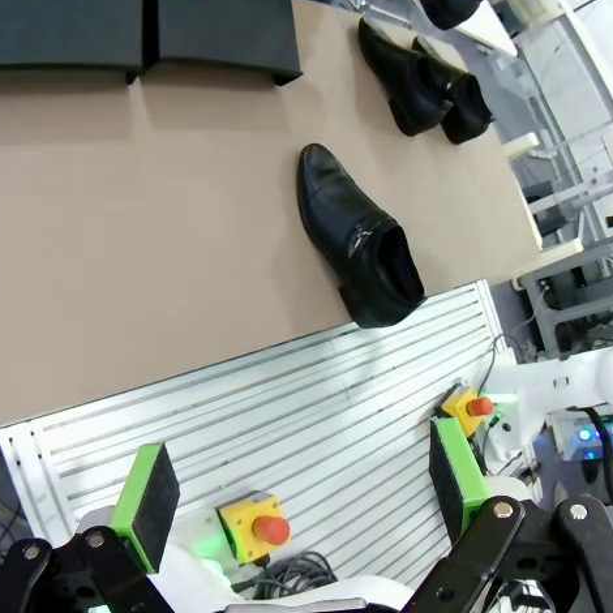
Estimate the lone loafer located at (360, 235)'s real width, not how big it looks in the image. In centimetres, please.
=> 10.2 centimetres
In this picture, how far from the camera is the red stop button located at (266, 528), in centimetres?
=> 55.3 centimetres
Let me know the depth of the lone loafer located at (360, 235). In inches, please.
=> 23.0 inches
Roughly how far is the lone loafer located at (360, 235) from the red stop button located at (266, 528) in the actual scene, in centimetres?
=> 38.9 centimetres
